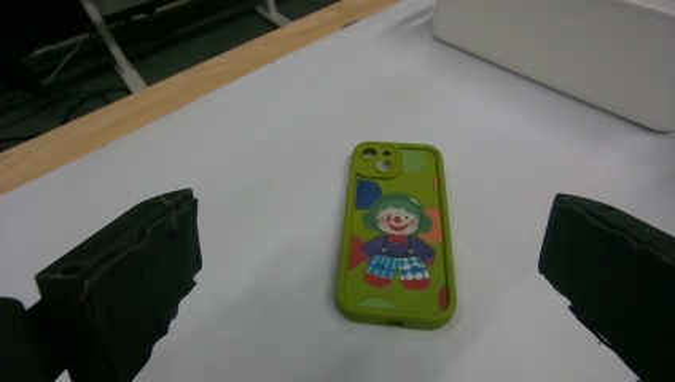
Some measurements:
Does a leftward nudge carry the wooden edge strip away from the centre or toward the centre of the image?
1. toward the centre 2. away from the centre
2
Which half of the photo could you skip when looking for the part of the white box at pixel 591,46, left or right?
1. right 2. left
2
If a pan meant to centre the wooden edge strip went the wrong way, which edge of the view would the wooden edge strip drift toward, right or left?
1. left 2. right
1
